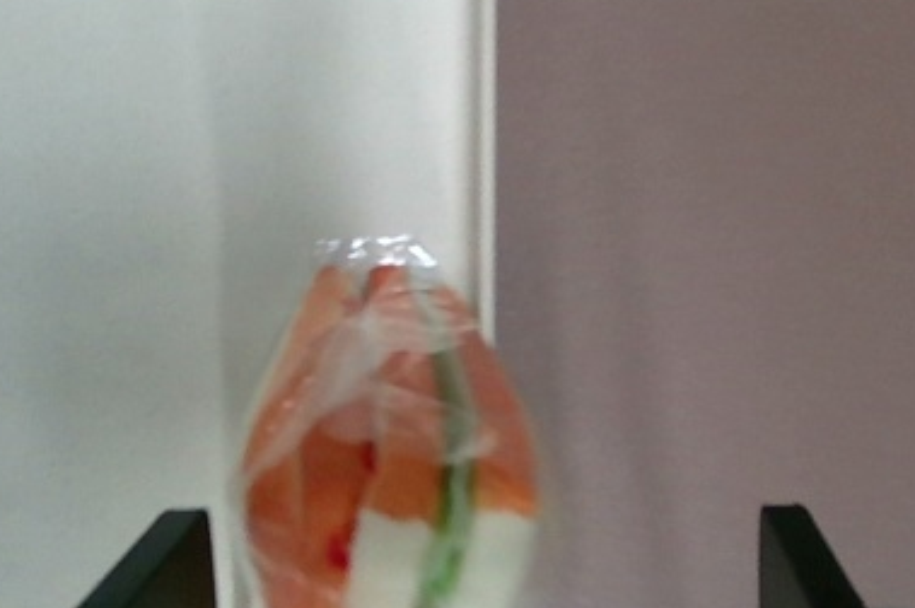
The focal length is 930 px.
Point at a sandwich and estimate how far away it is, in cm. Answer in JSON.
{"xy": [387, 462], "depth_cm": 16.7}
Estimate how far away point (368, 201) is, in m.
0.27
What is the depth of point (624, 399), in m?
0.28
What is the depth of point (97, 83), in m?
0.26
